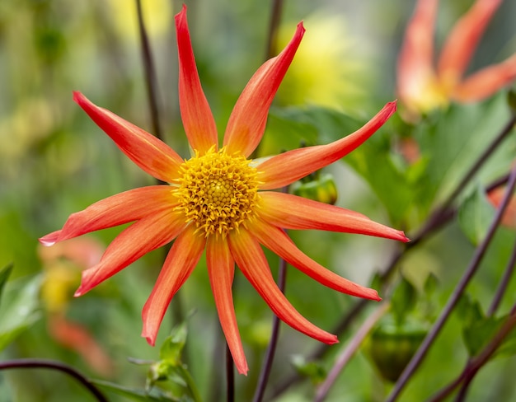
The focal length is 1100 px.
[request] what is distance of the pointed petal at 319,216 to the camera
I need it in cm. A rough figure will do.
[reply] 27cm.
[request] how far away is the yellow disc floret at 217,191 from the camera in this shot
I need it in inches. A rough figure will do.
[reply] 12in.
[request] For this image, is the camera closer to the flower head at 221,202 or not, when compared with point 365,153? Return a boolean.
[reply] True
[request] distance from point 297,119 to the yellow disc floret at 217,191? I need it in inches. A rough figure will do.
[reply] 3in.
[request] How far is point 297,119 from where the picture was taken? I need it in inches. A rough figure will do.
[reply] 14in.
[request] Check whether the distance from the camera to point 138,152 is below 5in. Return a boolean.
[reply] False
